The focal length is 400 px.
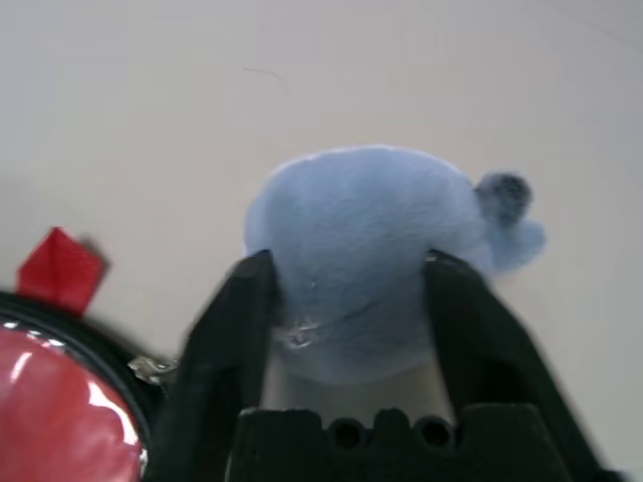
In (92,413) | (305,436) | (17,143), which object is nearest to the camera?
(305,436)

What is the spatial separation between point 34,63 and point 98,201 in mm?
88

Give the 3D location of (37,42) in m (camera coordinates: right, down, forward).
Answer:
(-0.142, -0.101, 0.199)

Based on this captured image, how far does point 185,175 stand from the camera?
0.589 feet

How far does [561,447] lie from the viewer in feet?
0.205

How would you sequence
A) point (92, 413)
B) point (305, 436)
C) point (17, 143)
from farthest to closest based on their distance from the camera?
point (17, 143) → point (92, 413) → point (305, 436)

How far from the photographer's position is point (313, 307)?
128mm

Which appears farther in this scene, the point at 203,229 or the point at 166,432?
the point at 203,229

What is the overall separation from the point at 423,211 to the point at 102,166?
0.460 ft

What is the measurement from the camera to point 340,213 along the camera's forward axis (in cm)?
13.2

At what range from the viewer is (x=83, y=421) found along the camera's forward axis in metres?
0.125

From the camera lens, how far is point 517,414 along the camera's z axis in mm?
63

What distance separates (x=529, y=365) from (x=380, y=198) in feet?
0.237

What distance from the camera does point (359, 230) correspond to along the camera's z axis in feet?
0.429

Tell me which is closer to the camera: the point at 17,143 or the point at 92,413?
the point at 92,413

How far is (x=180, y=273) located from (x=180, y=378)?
0.093 metres

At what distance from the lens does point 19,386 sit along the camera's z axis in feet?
0.413

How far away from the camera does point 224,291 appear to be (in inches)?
3.76

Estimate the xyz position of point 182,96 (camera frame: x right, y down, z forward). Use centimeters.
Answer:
(-6.7, -7.2, 19.7)

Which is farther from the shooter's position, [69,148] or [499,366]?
[69,148]

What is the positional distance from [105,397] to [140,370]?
13 mm

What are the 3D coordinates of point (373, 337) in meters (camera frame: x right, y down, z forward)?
(0.019, 0.033, 0.133)
